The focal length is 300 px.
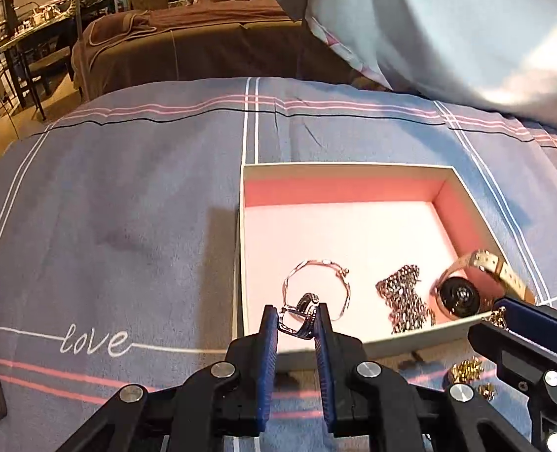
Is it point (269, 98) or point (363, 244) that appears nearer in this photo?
point (363, 244)

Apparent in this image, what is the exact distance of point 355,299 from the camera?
21.7 centimetres

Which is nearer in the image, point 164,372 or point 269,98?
point 164,372

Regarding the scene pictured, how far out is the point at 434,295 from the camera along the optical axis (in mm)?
219

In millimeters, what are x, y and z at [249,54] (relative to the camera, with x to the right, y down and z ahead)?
(-112, -615, 959)

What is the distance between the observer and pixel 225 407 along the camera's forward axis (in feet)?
0.22

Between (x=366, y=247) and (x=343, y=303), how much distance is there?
58 mm

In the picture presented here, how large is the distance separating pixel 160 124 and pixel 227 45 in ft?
2.49

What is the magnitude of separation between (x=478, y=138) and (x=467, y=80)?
14.1 cm

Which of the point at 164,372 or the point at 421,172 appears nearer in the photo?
the point at 164,372

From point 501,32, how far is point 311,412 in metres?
0.61

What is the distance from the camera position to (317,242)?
24.9 cm

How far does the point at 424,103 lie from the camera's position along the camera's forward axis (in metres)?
0.42

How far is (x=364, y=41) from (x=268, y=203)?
410mm

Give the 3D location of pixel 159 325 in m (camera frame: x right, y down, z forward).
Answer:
(-0.086, 0.070, 0.197)

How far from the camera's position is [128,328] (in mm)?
192

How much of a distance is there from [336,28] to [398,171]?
1.157ft

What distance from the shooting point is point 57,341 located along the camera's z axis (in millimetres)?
177

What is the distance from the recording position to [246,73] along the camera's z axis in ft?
3.28

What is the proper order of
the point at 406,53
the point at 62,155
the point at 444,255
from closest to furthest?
1. the point at 444,255
2. the point at 62,155
3. the point at 406,53

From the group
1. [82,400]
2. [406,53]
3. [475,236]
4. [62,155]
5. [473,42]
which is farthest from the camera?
[406,53]

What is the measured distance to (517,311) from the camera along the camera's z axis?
106mm

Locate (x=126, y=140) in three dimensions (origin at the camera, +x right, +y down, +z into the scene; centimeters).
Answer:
(-18.6, -10.5, 32.5)
